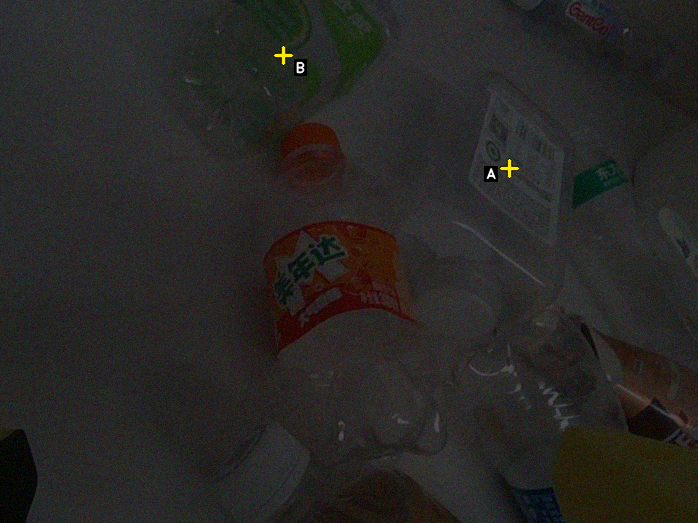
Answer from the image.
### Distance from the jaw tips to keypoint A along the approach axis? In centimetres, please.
20.6 centimeters

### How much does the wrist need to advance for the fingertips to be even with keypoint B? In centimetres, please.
17.0 centimeters

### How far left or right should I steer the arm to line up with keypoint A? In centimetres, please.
right: 11.9 centimeters

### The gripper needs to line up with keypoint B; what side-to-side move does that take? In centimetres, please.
left: 0.3 centimeters

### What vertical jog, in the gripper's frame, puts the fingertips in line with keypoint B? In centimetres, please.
up: 5.4 centimeters

